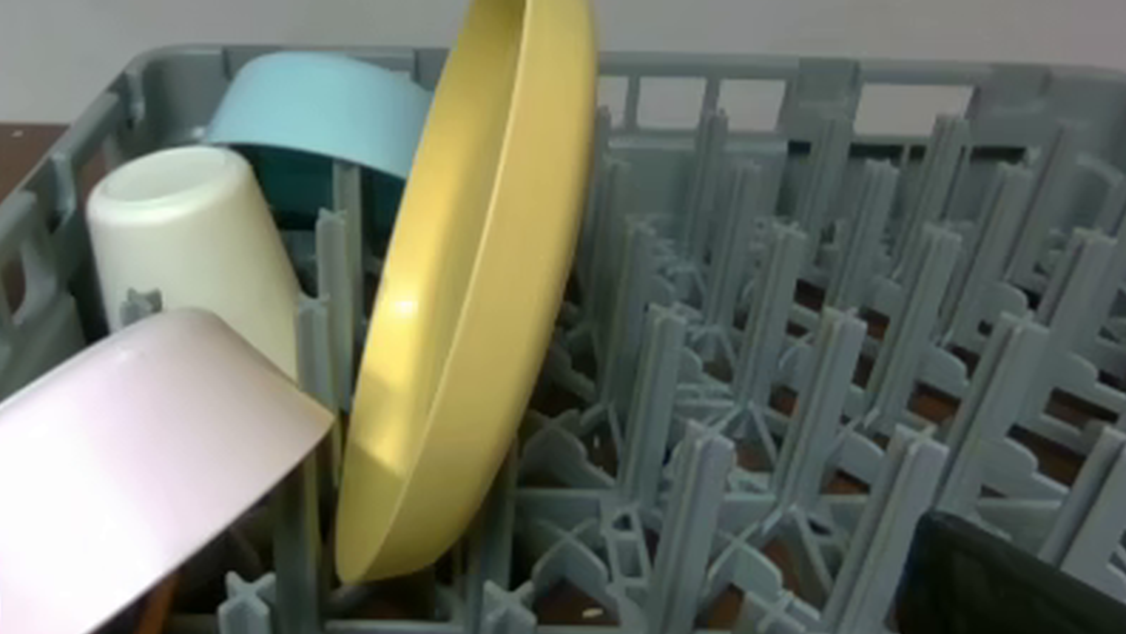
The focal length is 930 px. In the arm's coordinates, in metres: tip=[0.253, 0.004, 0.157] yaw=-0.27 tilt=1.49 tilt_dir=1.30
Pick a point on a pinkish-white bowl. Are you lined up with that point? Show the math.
Pinkish-white bowl: at (95, 498)
Where the gripper would land if lowered straight down: below the image
Offset right in the image ≈ -0.068 m
Offset up in the image ≈ 0.074 m
Image right, in the arm's axes = (cos(yaw), sin(yaw)) = (cos(-0.27), sin(-0.27)) = (0.964, -0.267)
Image up, in the arm's axes = (-sin(yaw), cos(yaw)) = (0.267, 0.964)
Move = offset right × image right + offset up × image up = -0.068 × (0.964, -0.267) + 0.074 × (0.267, 0.964) = (-0.046, 0.089) m
Target = tip + move = (0.253, 0.004) + (-0.046, 0.089) = (0.207, 0.093) m
Length of the move = √((-0.046)² + 0.089²) = 0.100 m
Lined up (within 0.02 m)? 0.100 ≥ 0.02, so no
